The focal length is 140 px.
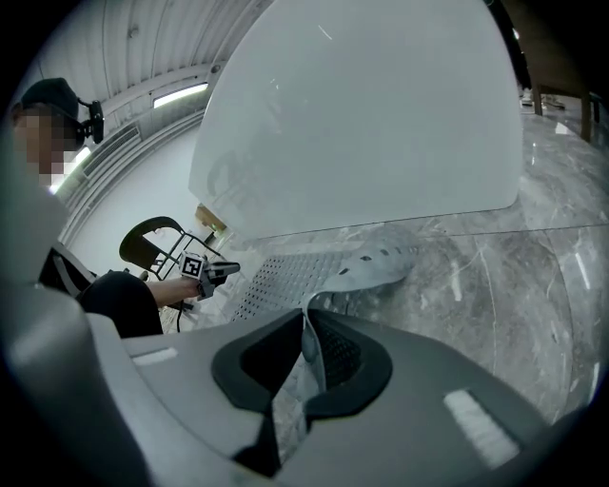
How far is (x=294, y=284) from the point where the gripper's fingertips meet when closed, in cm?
33.6

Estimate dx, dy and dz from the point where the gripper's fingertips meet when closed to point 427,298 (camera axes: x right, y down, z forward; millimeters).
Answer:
(216, 47, 92)

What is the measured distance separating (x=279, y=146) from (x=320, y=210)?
0.759 feet

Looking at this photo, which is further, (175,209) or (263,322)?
(175,209)

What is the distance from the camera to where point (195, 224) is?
2.723m

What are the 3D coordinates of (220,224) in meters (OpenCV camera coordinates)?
(-1.605, -0.315, 2.395)

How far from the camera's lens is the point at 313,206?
1.528 ft

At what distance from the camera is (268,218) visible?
64.7cm

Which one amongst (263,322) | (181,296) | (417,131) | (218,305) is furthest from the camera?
(218,305)

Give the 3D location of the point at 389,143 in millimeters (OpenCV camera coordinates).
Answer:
(160, -192, 227)

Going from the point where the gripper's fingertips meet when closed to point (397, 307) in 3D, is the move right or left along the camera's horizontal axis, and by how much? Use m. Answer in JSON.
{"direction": "right", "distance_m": 0.169}

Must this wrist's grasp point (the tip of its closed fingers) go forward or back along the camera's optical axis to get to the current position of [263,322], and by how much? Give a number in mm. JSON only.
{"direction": "back", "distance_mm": 27}

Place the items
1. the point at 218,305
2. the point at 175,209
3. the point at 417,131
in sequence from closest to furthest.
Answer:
the point at 417,131 < the point at 218,305 < the point at 175,209

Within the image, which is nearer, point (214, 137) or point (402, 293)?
point (402, 293)

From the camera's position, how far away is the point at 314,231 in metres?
0.577

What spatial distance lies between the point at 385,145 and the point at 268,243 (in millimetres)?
684

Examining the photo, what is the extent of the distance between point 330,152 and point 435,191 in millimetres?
254

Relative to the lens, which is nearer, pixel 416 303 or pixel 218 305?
pixel 416 303

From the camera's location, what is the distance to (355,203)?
38.2cm

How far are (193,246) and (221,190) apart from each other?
2.768 metres

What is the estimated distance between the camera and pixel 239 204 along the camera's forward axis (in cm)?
66.7

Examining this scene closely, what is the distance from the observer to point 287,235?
2.279ft

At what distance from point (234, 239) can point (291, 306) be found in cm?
123.0

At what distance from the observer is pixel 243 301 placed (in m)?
0.536

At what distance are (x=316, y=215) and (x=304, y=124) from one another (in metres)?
0.286

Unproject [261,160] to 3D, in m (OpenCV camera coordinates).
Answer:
(-0.141, -0.246, 0.392)

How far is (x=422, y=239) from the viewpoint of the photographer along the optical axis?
0.911 feet
